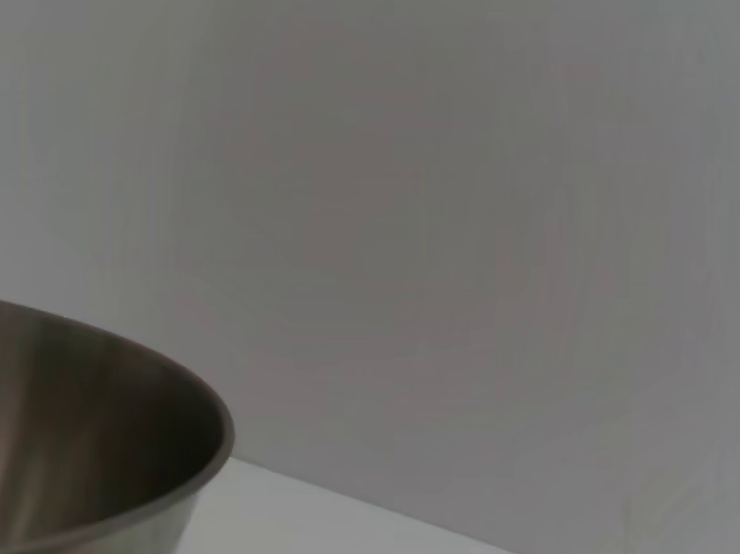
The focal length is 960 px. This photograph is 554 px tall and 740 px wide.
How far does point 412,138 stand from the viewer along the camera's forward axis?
43.9cm

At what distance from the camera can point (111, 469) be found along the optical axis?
309 millimetres

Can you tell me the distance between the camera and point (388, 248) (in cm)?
45.3

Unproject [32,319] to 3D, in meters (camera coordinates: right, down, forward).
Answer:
(-0.116, 0.015, 0.340)

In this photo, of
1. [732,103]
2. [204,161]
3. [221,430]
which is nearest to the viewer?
[221,430]

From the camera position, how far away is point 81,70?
1.655 feet

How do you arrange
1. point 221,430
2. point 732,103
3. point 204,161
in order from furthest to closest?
point 204,161, point 732,103, point 221,430

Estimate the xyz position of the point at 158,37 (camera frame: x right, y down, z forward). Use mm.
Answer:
(-106, -120, 483)

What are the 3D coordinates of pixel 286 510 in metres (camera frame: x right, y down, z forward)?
(-0.039, 0.110, 0.462)

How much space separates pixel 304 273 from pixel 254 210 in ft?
0.13

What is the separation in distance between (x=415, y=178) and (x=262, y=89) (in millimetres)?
89

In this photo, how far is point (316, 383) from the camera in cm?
48.1

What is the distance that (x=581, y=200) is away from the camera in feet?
1.36

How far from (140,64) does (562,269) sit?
23.6 centimetres

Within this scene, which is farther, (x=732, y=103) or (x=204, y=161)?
(x=204, y=161)

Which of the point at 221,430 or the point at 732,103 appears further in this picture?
the point at 732,103

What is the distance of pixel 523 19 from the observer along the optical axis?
0.41 meters

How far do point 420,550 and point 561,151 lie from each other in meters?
0.19

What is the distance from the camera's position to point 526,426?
44.2 cm

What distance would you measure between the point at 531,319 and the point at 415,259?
6.1cm

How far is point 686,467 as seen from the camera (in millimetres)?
417

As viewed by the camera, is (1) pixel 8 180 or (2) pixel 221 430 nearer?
(2) pixel 221 430

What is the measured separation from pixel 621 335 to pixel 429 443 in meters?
0.11
